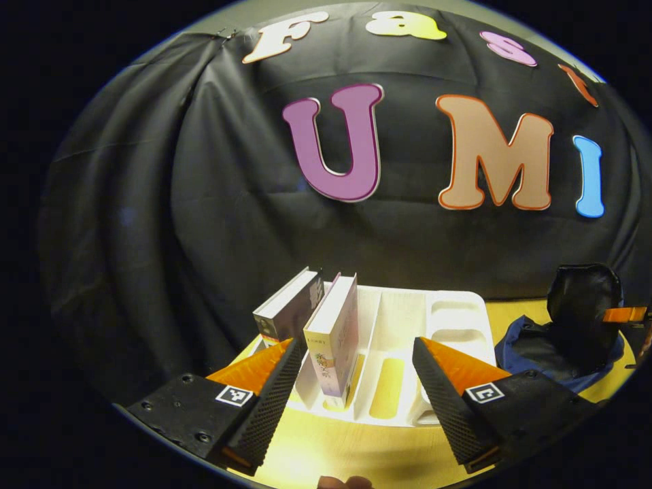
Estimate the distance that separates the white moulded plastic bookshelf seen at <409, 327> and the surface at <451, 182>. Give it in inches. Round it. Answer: 14
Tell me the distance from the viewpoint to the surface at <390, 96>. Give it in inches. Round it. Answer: 14
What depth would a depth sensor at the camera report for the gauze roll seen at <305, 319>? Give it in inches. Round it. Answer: gauze roll not visible
